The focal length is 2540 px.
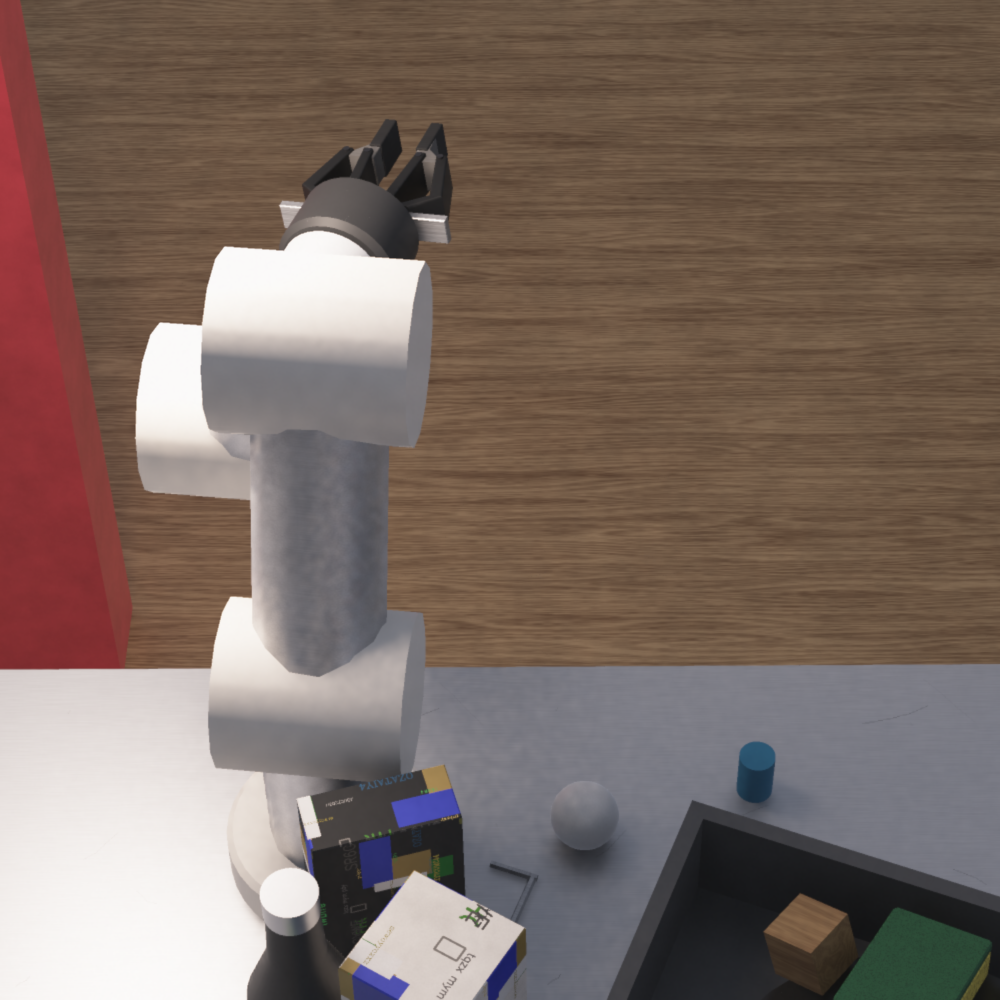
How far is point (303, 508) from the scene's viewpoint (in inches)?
54.19

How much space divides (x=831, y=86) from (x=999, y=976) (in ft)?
6.979

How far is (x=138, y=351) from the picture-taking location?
312.6 centimetres

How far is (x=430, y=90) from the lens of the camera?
11.366 feet

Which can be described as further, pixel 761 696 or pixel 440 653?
pixel 440 653

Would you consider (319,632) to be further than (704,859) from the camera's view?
No

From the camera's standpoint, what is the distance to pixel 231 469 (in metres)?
1.464

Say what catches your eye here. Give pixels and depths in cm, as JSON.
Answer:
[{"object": "cube", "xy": [811, 944], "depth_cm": 144.9}]

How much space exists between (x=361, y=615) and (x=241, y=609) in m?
0.079

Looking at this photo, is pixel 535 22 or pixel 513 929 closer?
pixel 513 929

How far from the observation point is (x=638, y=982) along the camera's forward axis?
1.454 metres

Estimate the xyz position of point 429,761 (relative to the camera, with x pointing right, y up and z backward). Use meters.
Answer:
(-0.045, -0.168, -1.639)

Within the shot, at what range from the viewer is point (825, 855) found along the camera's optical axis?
1496mm

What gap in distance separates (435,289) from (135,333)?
37.7 centimetres

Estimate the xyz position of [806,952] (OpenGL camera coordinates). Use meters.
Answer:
(0.174, -0.257, -1.446)

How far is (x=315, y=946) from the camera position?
1.317 meters

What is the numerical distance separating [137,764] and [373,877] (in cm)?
28.5

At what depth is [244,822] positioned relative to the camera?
1.566 metres
